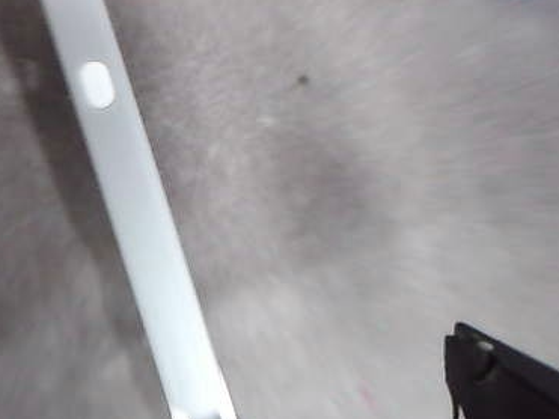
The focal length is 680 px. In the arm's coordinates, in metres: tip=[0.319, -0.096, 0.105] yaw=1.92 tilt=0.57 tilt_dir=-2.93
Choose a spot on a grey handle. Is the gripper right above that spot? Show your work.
Grey handle: at (133, 226)
Where the gripper would land: (197, 352)
Error right in the picture ~ -0.021 m
Error up in the picture ~ 0.039 m
Picture right, in the arm's axes = (cos(yaw), sin(yaw)) = (cos(1.92), sin(1.92)) = (-0.342, 0.940)
Picture up, in the arm's axes = (-sin(yaw), cos(yaw)) = (-0.940, -0.342)
Move = error right * picture right + error up * picture up = -0.021 * (-0.342, 0.940) + 0.039 * (-0.940, -0.342) = (-0.029, -0.033) m
New position = tip + move = (0.319, -0.096) + (-0.029, -0.033) = (0.290, -0.129) m
Length of the move = sqrt((-0.029)**2 + (-0.033)**2) = 0.044 m
Lined up (within 0.02 m)? 0.044 >= 0.02, so no
